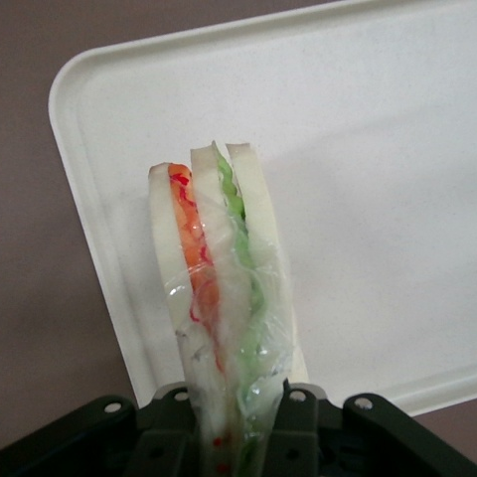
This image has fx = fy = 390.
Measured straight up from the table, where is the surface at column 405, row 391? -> 0.0 cm.
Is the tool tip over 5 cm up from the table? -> Yes.
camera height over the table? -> 24.2 cm.
